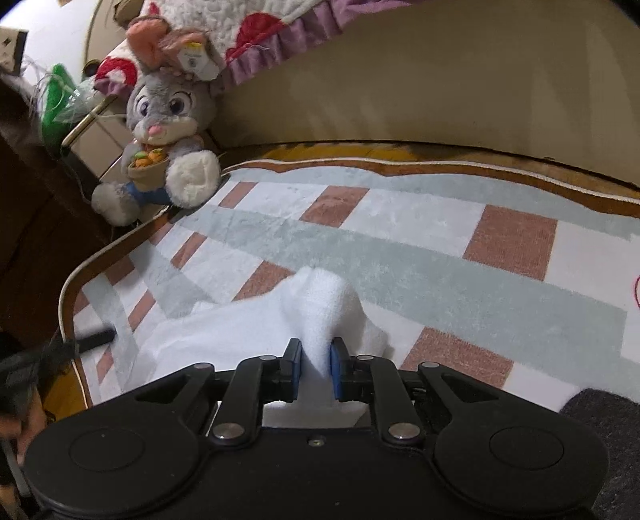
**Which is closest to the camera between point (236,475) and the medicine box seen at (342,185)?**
Not in view.

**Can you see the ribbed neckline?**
No.

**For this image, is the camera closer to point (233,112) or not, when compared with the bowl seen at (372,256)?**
Not in frame.

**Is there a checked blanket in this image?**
Yes.

